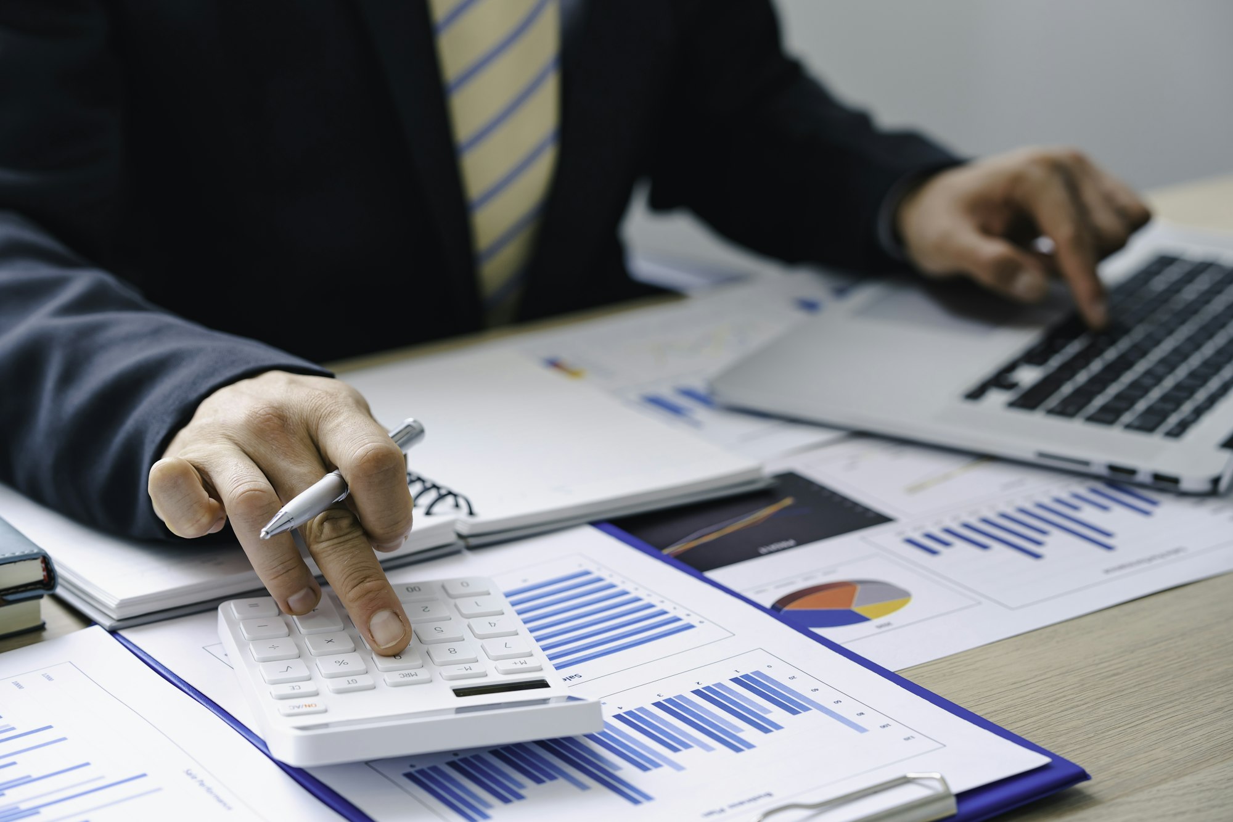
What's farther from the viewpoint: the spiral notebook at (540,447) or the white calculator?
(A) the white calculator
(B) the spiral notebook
(B)
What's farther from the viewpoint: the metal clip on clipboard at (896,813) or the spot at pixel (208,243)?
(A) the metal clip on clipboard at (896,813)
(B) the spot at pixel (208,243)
(B)
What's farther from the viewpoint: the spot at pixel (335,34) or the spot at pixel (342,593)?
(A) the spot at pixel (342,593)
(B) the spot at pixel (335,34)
(B)
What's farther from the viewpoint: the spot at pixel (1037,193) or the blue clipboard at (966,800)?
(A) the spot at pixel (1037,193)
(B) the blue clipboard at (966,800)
(A)
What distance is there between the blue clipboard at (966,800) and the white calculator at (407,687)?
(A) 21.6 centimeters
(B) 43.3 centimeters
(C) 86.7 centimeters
(A)
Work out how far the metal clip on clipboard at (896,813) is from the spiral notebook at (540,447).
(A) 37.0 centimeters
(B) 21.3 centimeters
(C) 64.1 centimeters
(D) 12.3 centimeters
(A)
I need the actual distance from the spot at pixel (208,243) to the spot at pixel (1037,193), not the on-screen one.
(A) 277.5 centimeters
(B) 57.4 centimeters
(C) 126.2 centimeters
(B)
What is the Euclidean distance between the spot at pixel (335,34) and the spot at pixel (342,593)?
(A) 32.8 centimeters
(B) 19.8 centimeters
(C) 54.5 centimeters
(C)
